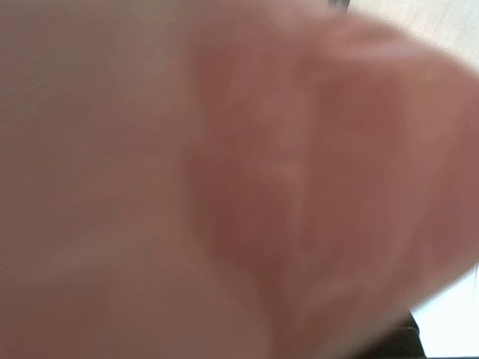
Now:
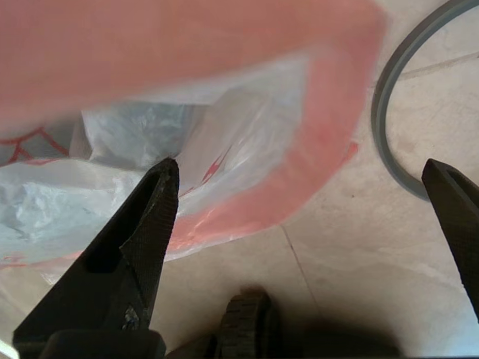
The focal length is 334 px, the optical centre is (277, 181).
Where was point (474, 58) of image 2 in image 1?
out of view
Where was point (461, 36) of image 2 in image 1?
out of view
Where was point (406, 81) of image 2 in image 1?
out of view
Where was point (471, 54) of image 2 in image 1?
out of view
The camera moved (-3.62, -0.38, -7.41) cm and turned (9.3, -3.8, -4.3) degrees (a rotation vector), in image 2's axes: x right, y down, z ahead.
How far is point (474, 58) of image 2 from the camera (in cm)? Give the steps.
In image 1: out of view, so can't triangulate
Depth ≈ 35.5 cm
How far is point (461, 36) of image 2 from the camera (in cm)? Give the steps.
In image 1: out of view, so can't triangulate
Depth ≈ 34.6 cm
